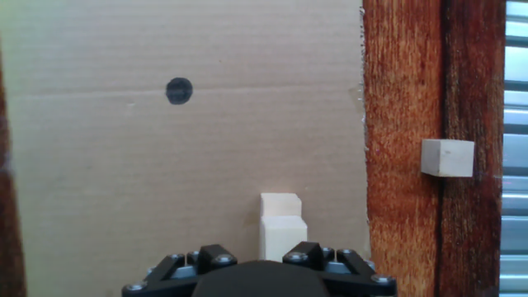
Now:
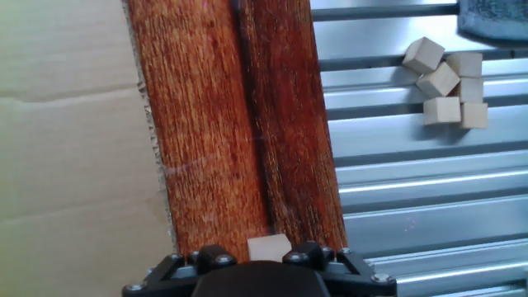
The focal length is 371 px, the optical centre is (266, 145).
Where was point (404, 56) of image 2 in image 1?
out of view
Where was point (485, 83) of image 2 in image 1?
out of view
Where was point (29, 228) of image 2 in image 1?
[253, 98]
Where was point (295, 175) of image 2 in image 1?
[471, 89]
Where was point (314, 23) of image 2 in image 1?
out of view
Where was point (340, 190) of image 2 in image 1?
[505, 109]
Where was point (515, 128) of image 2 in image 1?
out of view
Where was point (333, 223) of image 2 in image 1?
[495, 137]
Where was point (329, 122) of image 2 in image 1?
[506, 47]
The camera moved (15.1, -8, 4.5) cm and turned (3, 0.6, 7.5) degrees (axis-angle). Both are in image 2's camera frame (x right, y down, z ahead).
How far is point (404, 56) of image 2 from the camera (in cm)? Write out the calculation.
In image 1: out of view, so can't triangulate
Depth ≈ 30.7 cm
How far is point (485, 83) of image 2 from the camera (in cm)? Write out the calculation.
In image 1: out of view, so can't triangulate
Depth ≈ 31.7 cm
